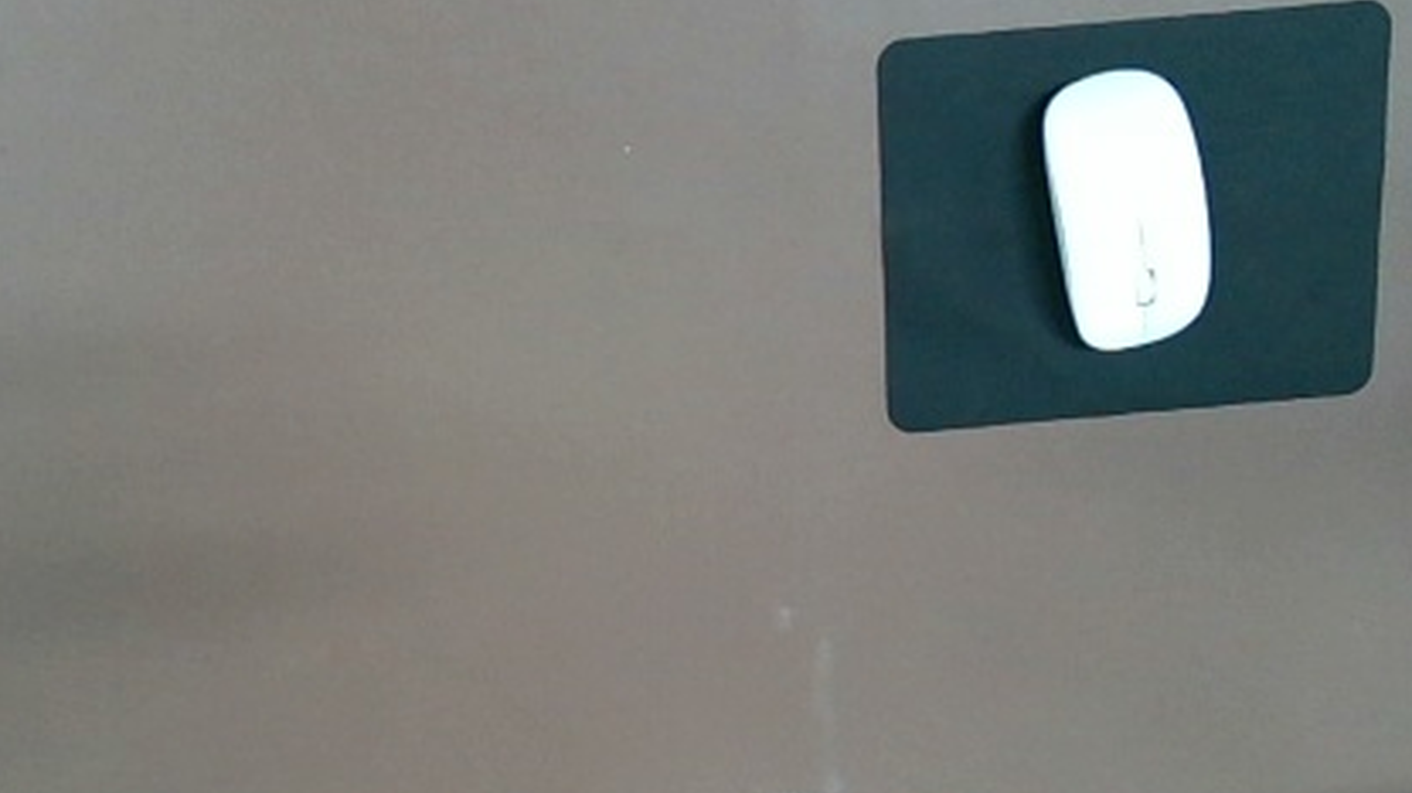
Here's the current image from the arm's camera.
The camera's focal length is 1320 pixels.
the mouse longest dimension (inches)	4
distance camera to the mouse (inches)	20
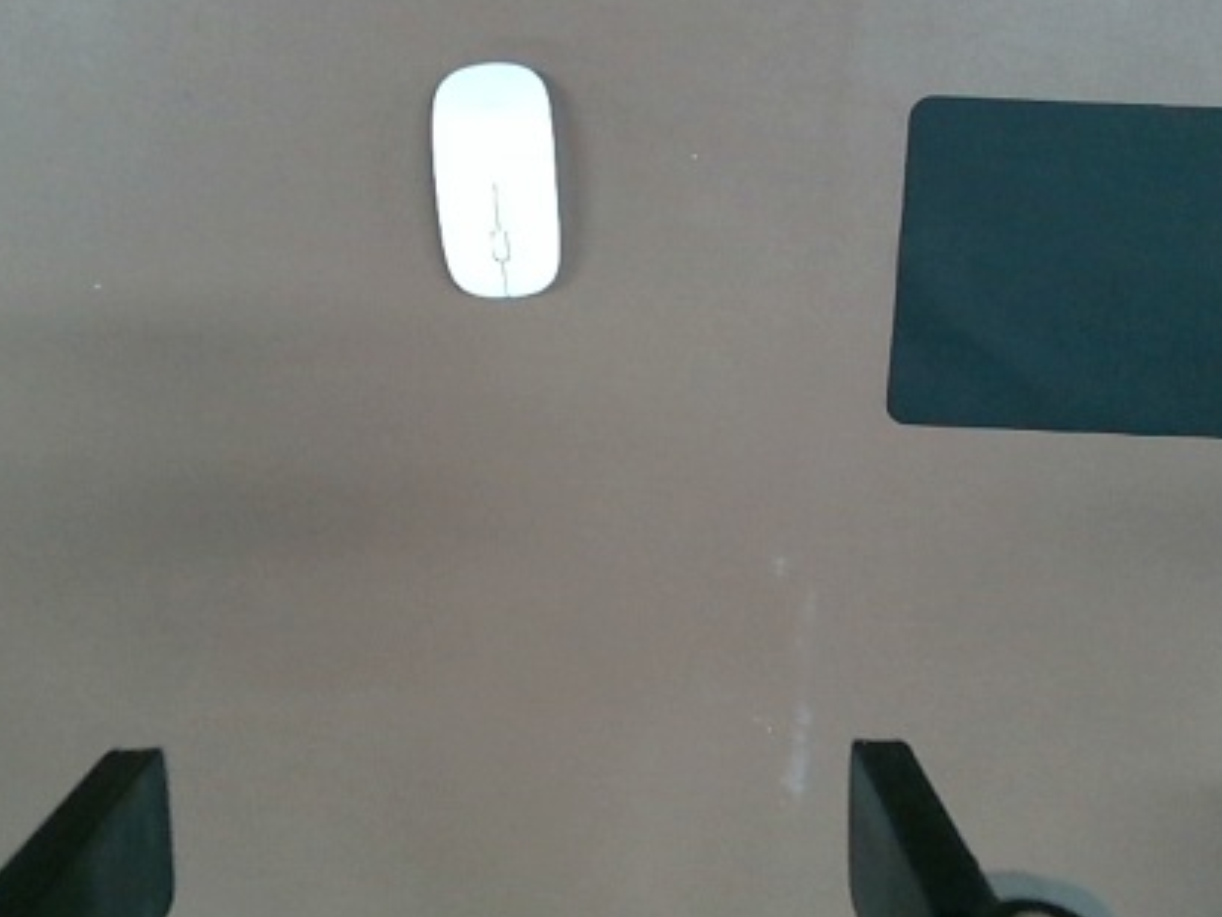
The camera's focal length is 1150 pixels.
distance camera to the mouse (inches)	22
